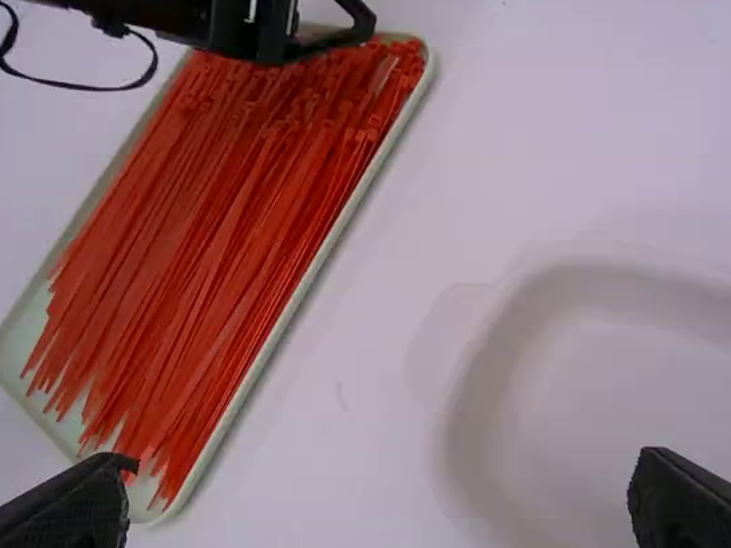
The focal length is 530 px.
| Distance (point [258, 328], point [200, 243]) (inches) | 3.8 |
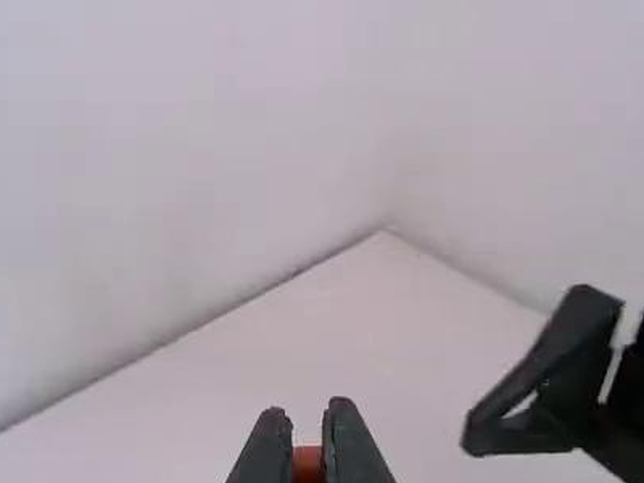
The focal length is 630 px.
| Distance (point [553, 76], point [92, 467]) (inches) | 29.4 |
